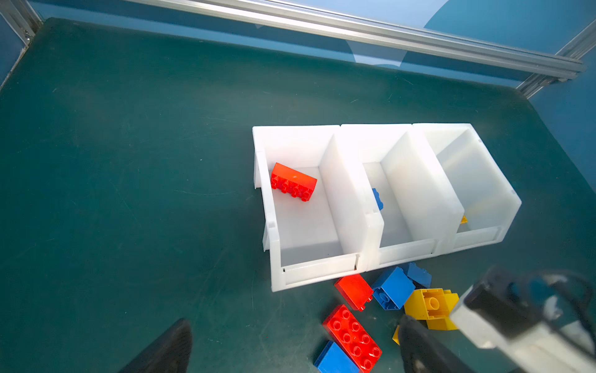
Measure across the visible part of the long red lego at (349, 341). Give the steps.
Real size ~ 3.2 cm
Opposite edges: (342, 348), (364, 330)
Apparent size = sqrt((364 - 342)**2 + (348 - 330)**2) = 28 px
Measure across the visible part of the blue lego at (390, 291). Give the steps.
Real size ~ 4.8 cm
Opposite edges: (378, 302), (407, 277)
Apparent size = sqrt((407 - 378)**2 + (302 - 277)**2) = 38 px
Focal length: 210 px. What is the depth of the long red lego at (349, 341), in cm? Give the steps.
Depth = focal length * real size / apparent size = 210 * 3.2 / 28 = 24.0 cm
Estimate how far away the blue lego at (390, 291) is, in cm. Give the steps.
Depth = focal length * real size / apparent size = 210 * 4.8 / 38 = 26.5 cm
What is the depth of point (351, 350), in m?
0.228
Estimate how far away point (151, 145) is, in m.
0.305
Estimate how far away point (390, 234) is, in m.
0.317
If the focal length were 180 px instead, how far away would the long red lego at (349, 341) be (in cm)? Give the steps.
Depth = focal length * real size / apparent size = 180 * 3.2 / 28 = 20.6 cm
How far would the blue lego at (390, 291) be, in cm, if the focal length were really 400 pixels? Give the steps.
Depth = focal length * real size / apparent size = 400 * 4.8 / 38 = 50.5 cm
